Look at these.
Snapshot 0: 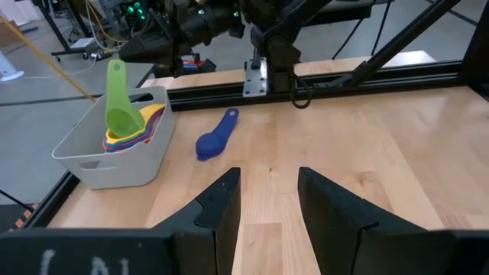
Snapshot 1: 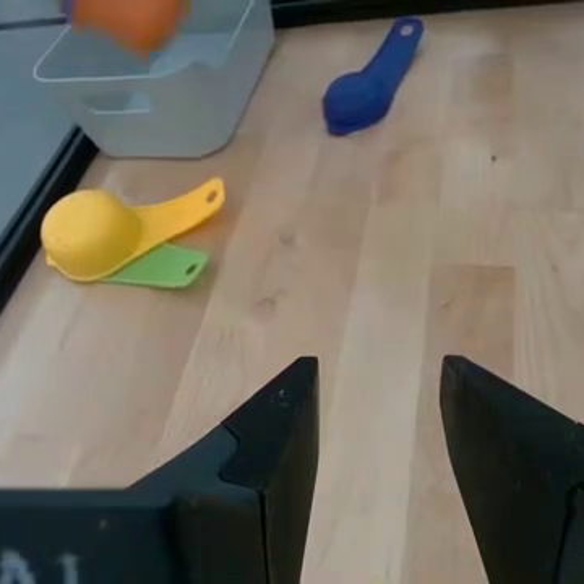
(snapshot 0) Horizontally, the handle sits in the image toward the left.
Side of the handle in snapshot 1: right.
